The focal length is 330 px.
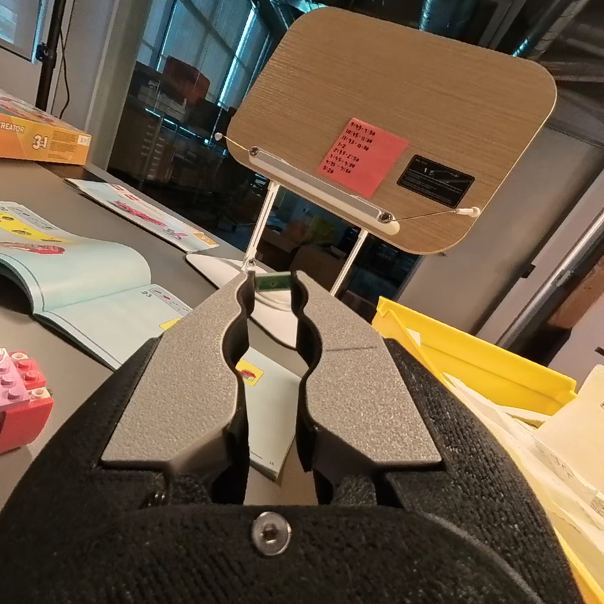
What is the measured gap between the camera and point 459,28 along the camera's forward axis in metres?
3.398

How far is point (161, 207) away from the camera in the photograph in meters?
0.631

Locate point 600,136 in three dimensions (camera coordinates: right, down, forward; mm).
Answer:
(2664, -1496, 3251)

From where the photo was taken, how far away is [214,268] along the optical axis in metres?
0.458

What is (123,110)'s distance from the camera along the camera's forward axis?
129.49 inches

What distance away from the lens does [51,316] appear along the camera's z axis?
21.1cm

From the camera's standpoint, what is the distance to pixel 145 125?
3403 millimetres

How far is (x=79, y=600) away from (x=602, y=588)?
0.622ft

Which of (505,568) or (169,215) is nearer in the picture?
(505,568)

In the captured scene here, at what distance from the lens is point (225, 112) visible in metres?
4.491

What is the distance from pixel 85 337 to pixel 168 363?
0.562 feet

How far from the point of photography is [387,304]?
310mm

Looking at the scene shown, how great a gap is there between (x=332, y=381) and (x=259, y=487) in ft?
0.457

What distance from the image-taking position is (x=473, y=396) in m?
0.231

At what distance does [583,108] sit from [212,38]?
13.994 ft

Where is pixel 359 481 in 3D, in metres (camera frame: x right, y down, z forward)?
(0.010, 0.033, 0.061)

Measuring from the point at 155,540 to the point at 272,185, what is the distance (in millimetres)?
450

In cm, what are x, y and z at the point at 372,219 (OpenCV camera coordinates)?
(7.5, -9.1, 37.2)

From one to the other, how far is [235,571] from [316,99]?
48.7 cm
